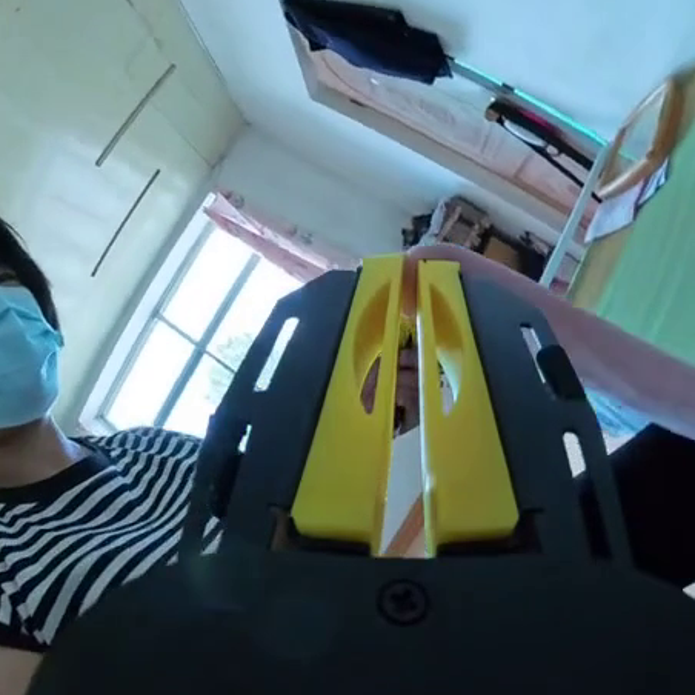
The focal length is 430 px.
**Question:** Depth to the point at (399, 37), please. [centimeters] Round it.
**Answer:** Along the camera's viewing axis, the point at (399, 37) is 197cm out.

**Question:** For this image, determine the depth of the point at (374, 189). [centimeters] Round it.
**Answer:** The point at (374, 189) sits 467cm from the camera.

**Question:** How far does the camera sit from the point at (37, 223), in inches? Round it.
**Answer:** The point at (37, 223) is at a depth of 126in.

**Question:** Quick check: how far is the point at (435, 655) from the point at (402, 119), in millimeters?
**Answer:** In the real scene, the point at (435, 655) and the point at (402, 119) are separated by 3732mm, point to point.

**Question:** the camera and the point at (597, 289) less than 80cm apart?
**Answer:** No

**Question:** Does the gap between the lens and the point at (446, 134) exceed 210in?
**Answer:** No

